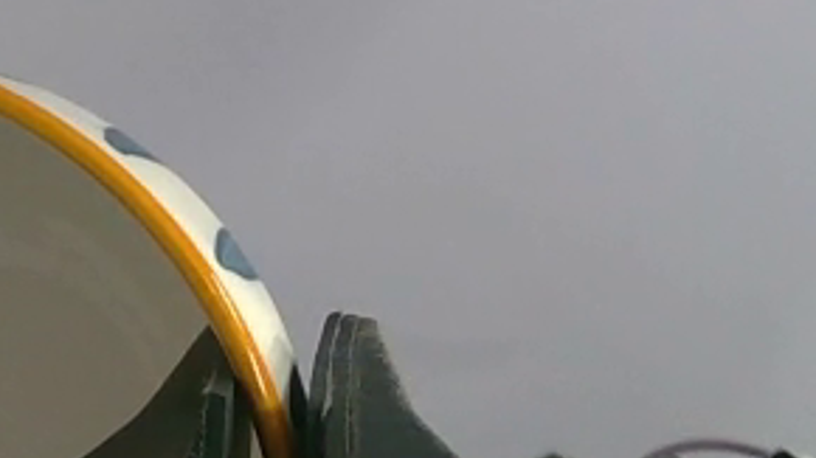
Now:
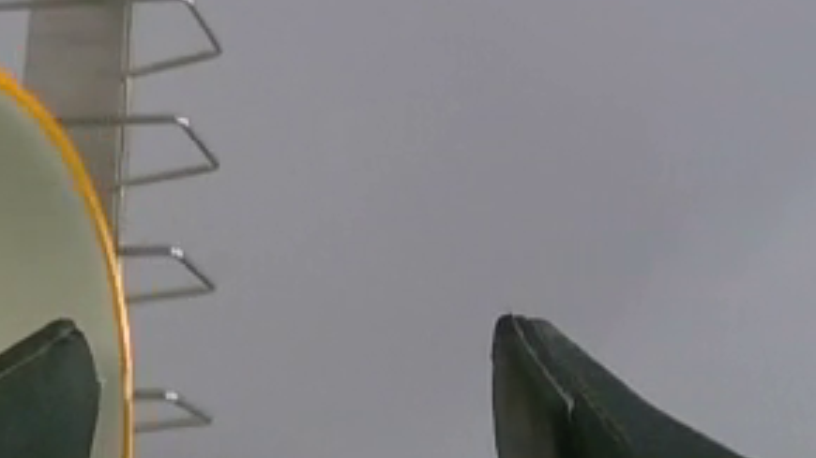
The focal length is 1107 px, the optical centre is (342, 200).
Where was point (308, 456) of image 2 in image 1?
hidden
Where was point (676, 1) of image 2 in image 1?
out of view
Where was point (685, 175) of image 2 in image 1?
out of view
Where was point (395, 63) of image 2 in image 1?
out of view
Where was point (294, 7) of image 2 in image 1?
out of view
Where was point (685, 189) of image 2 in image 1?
out of view
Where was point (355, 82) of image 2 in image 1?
out of view
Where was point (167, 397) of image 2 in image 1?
out of view
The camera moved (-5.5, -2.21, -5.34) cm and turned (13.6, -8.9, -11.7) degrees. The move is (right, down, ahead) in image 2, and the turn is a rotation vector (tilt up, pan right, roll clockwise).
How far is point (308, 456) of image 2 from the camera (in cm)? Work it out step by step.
Match in image 1: hidden, so can't triangulate
Estimated depth ~ 79.7 cm
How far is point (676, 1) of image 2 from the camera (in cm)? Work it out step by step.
Match in image 1: out of view, so can't triangulate
Estimated depth ~ 73.6 cm
